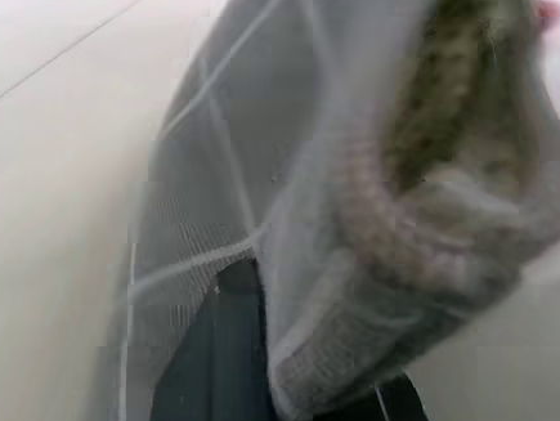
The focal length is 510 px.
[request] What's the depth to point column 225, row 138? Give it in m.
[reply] 0.115 m
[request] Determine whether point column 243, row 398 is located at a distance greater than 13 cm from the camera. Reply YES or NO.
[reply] NO
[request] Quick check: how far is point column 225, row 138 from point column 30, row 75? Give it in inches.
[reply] 6.9 in
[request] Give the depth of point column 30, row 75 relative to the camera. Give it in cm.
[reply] 24.3 cm
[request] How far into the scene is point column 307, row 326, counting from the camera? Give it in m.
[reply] 0.062 m
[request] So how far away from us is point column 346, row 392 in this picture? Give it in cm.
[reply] 6.1 cm
